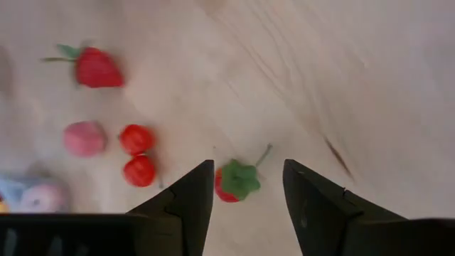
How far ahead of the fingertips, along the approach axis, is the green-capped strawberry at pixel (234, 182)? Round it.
The approach-axis offset between the TCP and the green-capped strawberry at pixel (234, 182) is 3 cm.
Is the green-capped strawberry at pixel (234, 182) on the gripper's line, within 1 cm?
no
